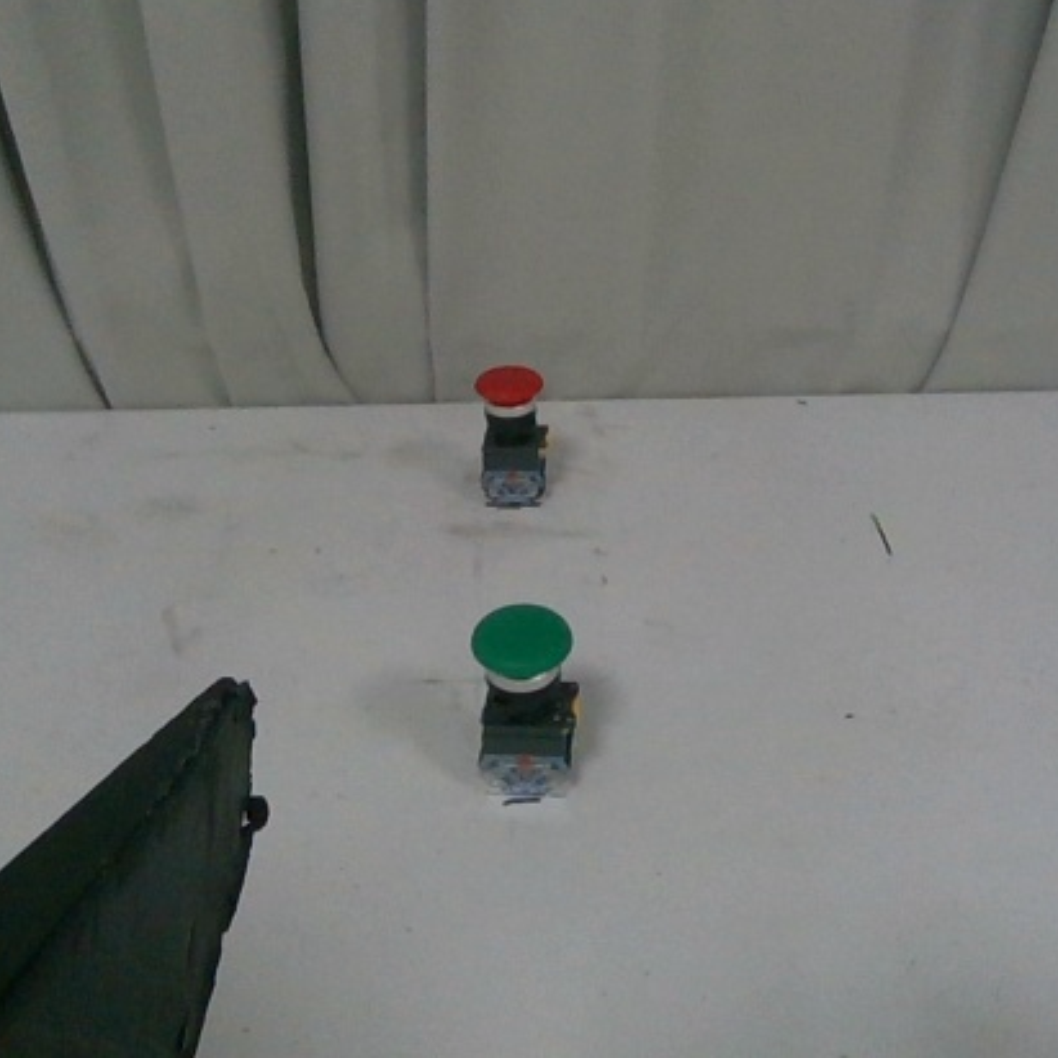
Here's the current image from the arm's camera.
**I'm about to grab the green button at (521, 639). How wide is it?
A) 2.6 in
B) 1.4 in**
B

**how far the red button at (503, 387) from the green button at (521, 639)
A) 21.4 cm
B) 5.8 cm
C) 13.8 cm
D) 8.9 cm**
A

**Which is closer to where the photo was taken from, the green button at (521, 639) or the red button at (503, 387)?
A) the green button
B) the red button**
A

